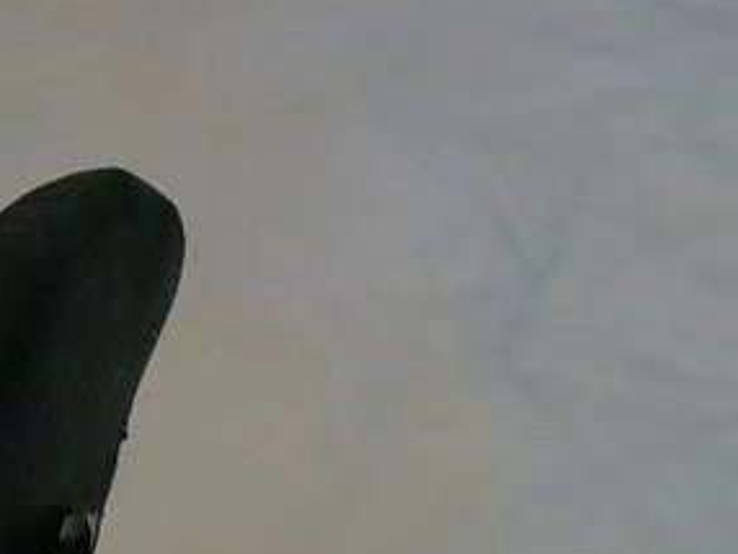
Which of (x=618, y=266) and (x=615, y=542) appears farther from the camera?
(x=618, y=266)

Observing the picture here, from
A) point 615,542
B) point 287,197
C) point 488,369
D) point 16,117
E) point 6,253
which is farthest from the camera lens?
point 16,117

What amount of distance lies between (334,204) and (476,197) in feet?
0.173

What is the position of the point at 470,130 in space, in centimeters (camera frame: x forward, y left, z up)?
(39.8, -3.9, 5.5)

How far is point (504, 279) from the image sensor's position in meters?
0.350

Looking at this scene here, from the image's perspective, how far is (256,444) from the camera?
33.0 centimetres

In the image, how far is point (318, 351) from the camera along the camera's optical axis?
347 mm

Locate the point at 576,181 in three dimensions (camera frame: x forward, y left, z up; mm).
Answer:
(369, -73, 33)

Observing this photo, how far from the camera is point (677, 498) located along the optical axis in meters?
0.291

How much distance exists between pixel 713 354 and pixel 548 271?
60 millimetres

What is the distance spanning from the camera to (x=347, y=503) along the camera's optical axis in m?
0.311

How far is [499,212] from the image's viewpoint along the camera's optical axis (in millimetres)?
368

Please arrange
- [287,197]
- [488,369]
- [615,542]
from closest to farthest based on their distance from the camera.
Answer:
[615,542] < [488,369] < [287,197]

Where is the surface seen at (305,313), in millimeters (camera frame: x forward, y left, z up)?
(359, 21, -12)

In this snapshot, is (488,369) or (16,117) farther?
(16,117)

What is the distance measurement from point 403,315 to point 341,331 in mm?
21

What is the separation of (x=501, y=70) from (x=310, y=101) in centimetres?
7.9

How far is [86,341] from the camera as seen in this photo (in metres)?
0.082

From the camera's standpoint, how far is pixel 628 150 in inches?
14.73

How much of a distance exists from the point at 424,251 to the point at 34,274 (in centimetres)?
28.8

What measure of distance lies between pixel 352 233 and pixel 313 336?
0.147ft

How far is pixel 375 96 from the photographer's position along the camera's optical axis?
42.3 centimetres

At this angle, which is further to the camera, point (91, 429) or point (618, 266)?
point (618, 266)
